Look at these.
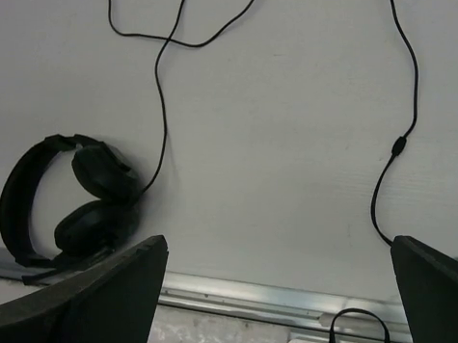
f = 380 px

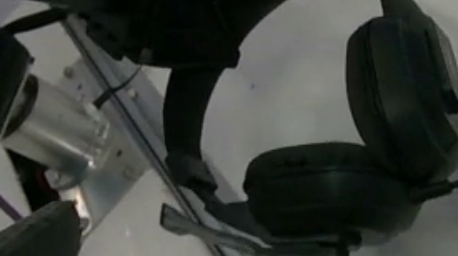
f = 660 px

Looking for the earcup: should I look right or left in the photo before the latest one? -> left
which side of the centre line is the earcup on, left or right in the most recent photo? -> right
